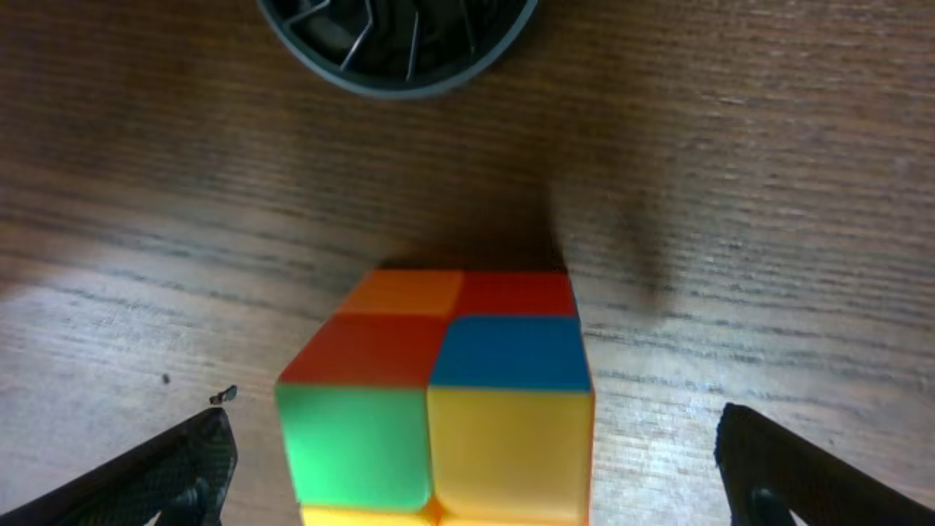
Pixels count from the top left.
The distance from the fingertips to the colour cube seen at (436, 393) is 3 centimeters.
